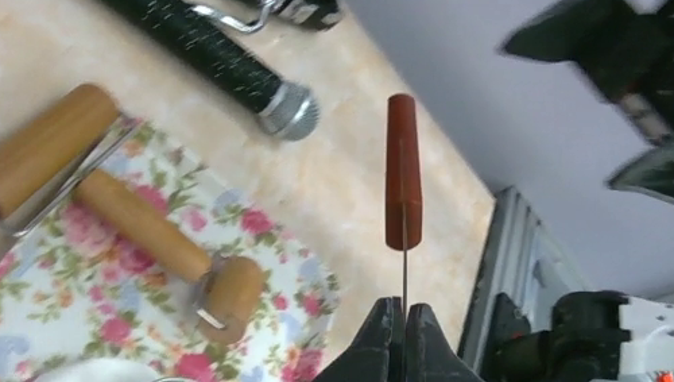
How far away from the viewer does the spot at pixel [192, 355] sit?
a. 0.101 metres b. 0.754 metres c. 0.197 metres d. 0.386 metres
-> d.
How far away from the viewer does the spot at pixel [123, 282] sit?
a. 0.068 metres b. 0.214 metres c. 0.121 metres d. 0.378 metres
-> d.
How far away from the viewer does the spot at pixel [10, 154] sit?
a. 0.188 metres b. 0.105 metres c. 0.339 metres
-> c.
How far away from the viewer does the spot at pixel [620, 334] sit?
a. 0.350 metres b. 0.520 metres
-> b.
